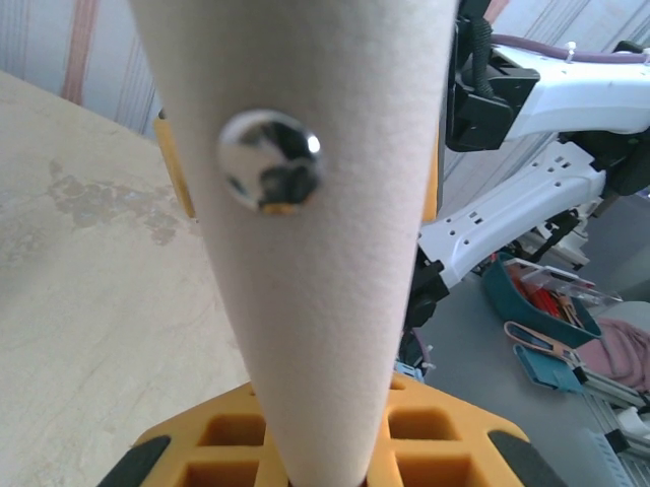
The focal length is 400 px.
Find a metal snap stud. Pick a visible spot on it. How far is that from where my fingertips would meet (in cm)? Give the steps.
Where the fingertips would meet: pixel (324, 385), depth ≈ 9.4 cm
Metal snap stud: pixel (269, 160), depth ≈ 3.9 cm
Ahead = object depth − fingertip depth = 3.9 − 9.4 = -5.5 cm
Right of the fingertips ≈ -0.6 cm
Down from the fingertips ≈ -4.2 cm
Straight-line distance = √(ahead² + right² + down²) = √((-5.5)² + (-0.6)² + (-4.2)²) = 6.9 cm
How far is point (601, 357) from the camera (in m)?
1.26
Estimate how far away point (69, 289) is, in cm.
37.1
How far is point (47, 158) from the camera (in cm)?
47.8
